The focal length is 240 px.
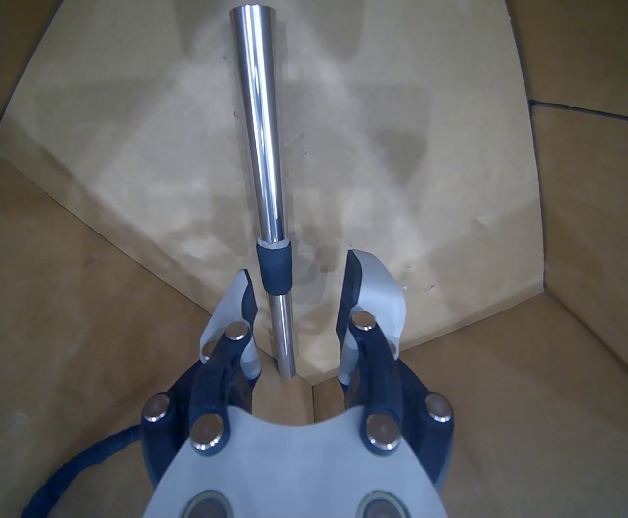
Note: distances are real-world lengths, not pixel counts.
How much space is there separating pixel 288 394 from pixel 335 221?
0.524ft

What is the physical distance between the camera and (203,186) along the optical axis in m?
0.122

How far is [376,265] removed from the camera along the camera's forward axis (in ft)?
0.348

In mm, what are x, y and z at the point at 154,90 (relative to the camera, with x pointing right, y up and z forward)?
(-66, 74, 96)

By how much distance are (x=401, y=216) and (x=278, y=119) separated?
0.276 ft

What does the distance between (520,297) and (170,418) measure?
0.240 meters

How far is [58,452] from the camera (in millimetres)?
82

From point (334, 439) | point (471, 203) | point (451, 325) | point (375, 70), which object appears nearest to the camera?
point (334, 439)

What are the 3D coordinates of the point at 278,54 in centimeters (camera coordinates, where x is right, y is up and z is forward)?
(-1.2, 8.5, 9.1)

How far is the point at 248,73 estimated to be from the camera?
3.16 inches

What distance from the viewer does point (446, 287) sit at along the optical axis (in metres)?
0.171

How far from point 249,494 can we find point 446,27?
0.558 feet

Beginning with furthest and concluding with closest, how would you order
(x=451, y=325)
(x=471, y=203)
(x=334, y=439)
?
(x=451, y=325)
(x=471, y=203)
(x=334, y=439)

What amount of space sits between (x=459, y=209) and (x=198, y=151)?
0.479ft

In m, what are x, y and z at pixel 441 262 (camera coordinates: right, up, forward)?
(0.091, 0.000, 0.158)

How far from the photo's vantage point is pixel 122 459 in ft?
0.326

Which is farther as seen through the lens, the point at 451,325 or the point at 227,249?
the point at 451,325

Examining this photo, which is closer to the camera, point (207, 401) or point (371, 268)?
point (207, 401)

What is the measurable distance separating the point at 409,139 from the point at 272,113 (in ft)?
0.222

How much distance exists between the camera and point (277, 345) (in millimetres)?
180

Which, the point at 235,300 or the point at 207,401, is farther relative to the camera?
the point at 235,300

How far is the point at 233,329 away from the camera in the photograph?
86 mm

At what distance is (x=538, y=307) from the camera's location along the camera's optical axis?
0.175 metres
